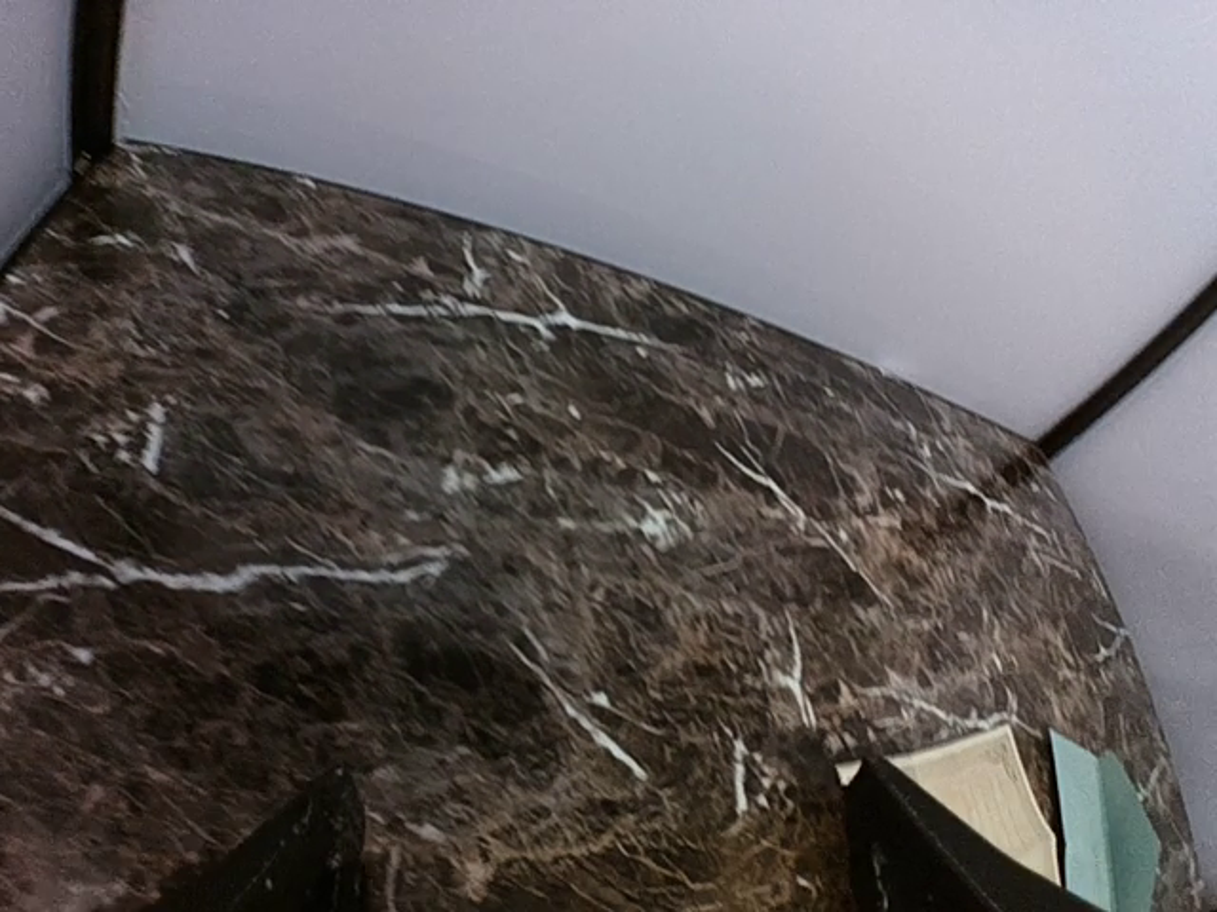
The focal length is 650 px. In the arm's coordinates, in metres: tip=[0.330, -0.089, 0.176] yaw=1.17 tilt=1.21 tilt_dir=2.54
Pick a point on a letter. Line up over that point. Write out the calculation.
Letter: at (980, 783)
Going straight down, the gripper lands at: (405, 874)
Error right in the image: about 0.363 m
Error up in the image: about 0.051 m
Image right, in the arm's axes = (cos(yaw), sin(yaw)) = (cos(1.17), sin(1.17)) = (0.390, 0.921)
Image up, in the arm's axes = (-sin(yaw), cos(yaw)) = (-0.921, 0.390)
Move = error right * image right + error up * image up = 0.363 * (0.390, 0.921) + 0.051 * (-0.921, 0.390) = (0.095, 0.354) m
Target = tip + move = (0.330, -0.089) + (0.095, 0.354) = (0.425, 0.265) m
Length of the move = sqrt(0.095^2 + 0.354^2) = 0.367 m
Lined up before the move (within 0.02 m)? 0.367 >= 0.02, so no
